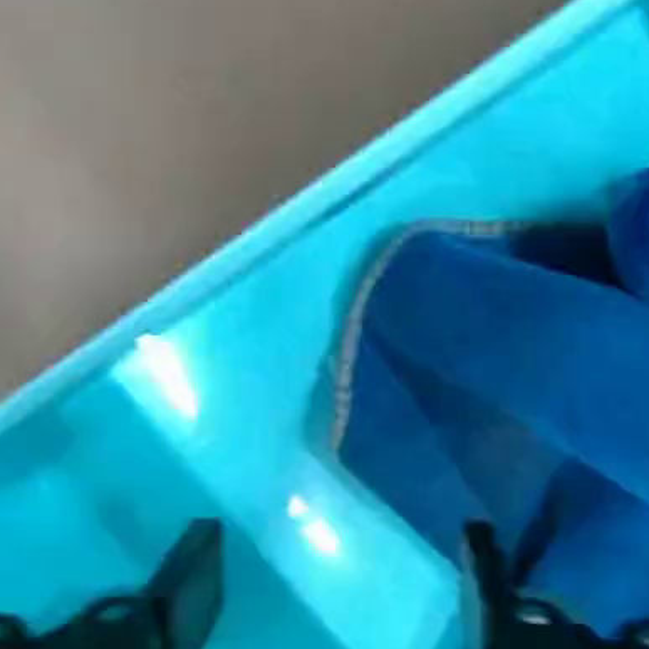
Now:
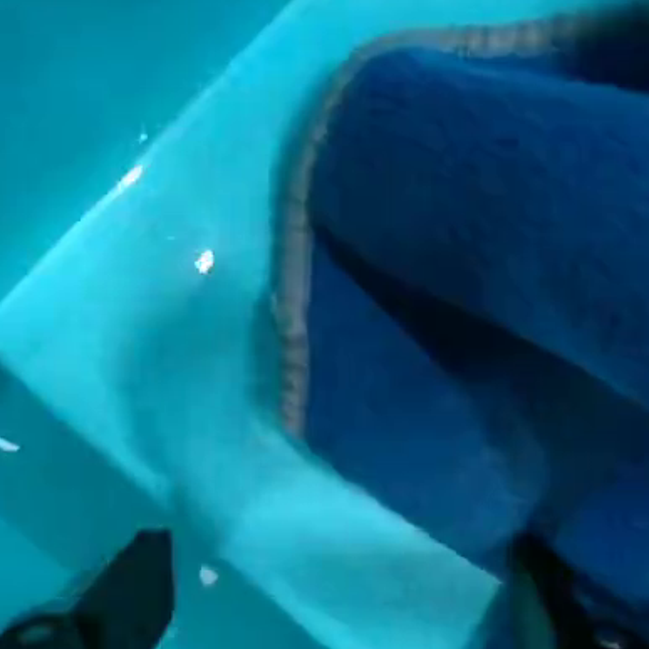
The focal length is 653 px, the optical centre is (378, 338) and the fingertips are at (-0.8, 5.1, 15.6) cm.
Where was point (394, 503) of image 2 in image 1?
[392, 501]
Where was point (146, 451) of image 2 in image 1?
[217, 461]
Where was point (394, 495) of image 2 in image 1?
[393, 495]
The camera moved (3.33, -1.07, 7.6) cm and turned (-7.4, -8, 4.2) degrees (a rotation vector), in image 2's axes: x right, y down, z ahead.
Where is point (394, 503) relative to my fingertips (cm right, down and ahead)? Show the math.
Same point in image 1: (392, 501)
Lens distortion: small
With the camera's turn undone = (392, 501) rotated by (7.4, 8, -4.2) degrees = (492, 411)
Parallax in x = 492 - 394 = 98 px
Pixels from centre = 492 - 378 = 114 px
Depth = (focal length * move right - pixels from centre * move ahead) / parallax = (653 * 3.33 - 114 * 7.6) / 98 = (2174.49 - 866.4) / 98 = 1308.09 / 98 = 13.3 cm
Right of the camera = (x - centre x) * depth / focal length = (394 - 378) * 13.3 / 653 = 0.3 cm
Down from the camera = (y - centre y) * depth / focal length = (503 - 338) * 13.3 / 653 = 3.4 cm
From the fingertips = (right, down, depth) - fingertips = (0.3, 3.4, 13.3) - (-0.8, 5.1, 15.6) = (1.1, -1.7, -2.3) cm
Is that point where the fingertips would close? no
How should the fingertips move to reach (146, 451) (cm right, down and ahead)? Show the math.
Same point in image 1: (217, 461)
Lens distortion: small
With the camera's turn undone = (217, 461) rotated by (7.4, 8, -4.2) degrees = (319, 381)
Parallax in x = 319 - 146 = 173 px
Pixels from centre = 319 - 378 = -59 px
Depth = (focal length * move right - pixels from centre * move ahead) / parallax = (653 * 3.33 - (-59) * 7.6) / 173 = (2174.49 - (-448.4)) / 173 = 2622.89 / 173 = 15.2 cm
Right of the camera = (x - centre x) * depth / focal length = (146 - 378) * 15.2 / 653 = -5.4 cm
Down from the camera = (y - centre y) * depth / focal length = (451 - 338) * 15.2 / 653 = 2.6 cm
From the fingertips = (right, down, depth) - fingertips = (-5.4, 2.6, 15.2) - (-0.8, 5.1, 15.6) = (-4.6, -2.5, -0.4) cm
Is that point where the fingertips would close? no
